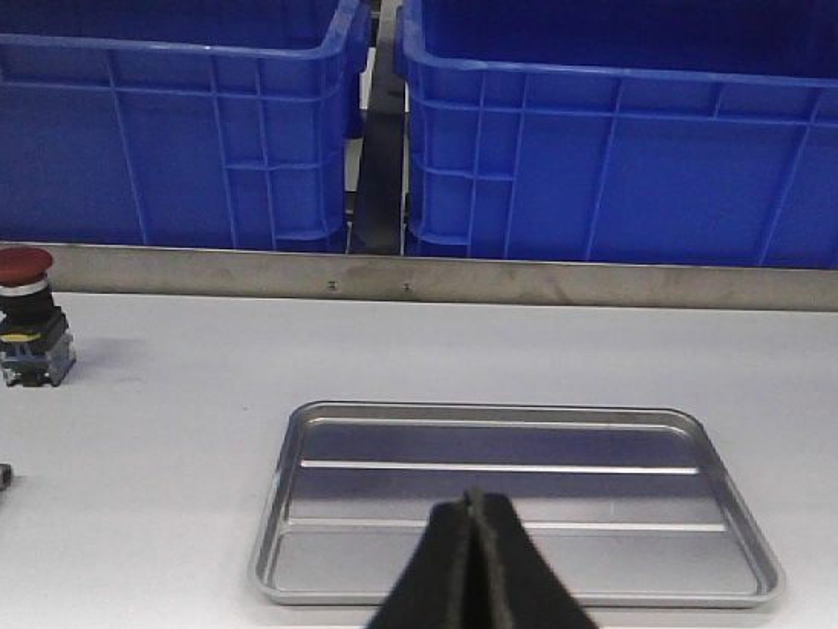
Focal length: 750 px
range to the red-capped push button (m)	0.424
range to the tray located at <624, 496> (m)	0.397
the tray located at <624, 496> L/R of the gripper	right
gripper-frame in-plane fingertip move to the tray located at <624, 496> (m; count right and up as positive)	[0.082, -0.141]
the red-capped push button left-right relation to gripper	left
